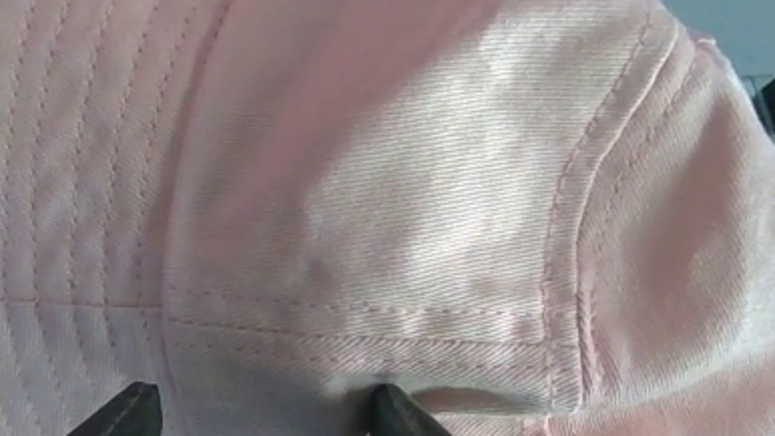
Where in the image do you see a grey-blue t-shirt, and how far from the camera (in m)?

No grey-blue t-shirt in view.

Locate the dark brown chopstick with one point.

Dark brown chopstick not visible.

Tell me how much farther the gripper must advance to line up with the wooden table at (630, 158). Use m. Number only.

Not found.

How much lateral travel brings the tool tip in line with the pink crown at (396, 151)? Use m. Number only. Positive means right.

+0.022

